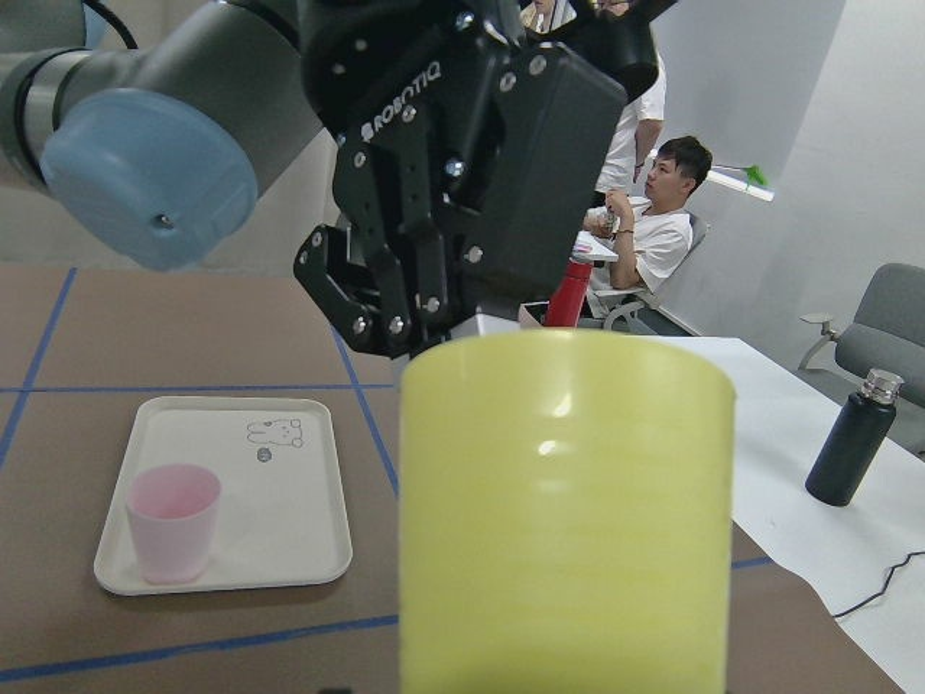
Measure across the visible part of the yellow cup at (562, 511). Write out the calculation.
Physical span ≈ 7.3 cm
Endpoints: (401, 511), (729, 511)
Span in the image = 729 - 401 = 328 px
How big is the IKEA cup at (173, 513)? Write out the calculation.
Physical span ≈ 10.1 cm
Endpoints: (173, 464), (173, 583)
Span in the image = 583 - 464 = 119 px
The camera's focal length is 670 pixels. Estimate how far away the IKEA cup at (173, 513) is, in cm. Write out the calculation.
Distance = focal length * physical span / span in the image = 670 * 10.1 / 119 = 56.9 cm
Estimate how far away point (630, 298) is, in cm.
251.6
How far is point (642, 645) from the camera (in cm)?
12.8
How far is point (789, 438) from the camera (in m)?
1.261
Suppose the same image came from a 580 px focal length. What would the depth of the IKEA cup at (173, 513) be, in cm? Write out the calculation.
Distance = focal length * physical span / span in the image = 580 * 10.1 / 119 = 49.2 cm
